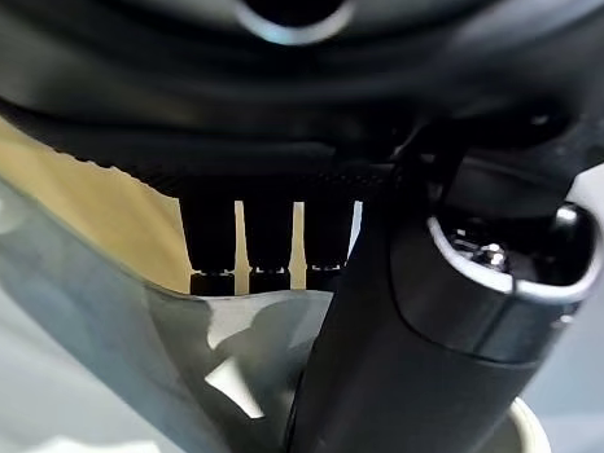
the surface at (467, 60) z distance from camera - 4.7 cm
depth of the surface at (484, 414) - 5.9 cm
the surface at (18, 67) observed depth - 5.3 cm
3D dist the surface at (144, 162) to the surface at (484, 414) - 6.7 cm
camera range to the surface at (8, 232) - 13.5 cm
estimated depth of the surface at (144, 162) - 6.3 cm
